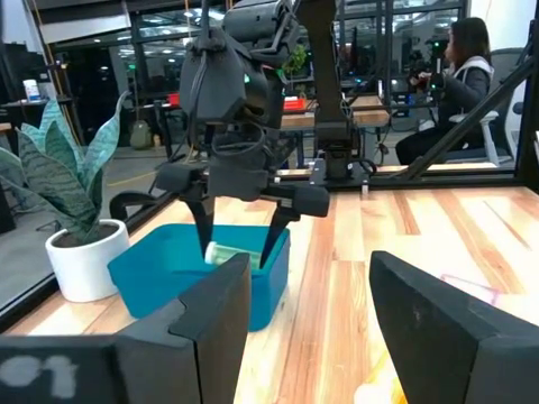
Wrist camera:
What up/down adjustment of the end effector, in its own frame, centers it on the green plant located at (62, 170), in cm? 4.0 centimetres down
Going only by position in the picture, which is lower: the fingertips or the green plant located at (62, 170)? the fingertips
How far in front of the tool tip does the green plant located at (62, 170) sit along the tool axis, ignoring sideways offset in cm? around 27.8 centimetres
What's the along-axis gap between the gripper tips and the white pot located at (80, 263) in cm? around 28.8 centimetres
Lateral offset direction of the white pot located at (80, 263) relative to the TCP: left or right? left
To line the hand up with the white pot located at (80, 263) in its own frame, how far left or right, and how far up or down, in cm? 25.3 centimetres left; 15.8 centimetres down
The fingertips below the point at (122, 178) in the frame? yes
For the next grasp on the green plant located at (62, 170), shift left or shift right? left
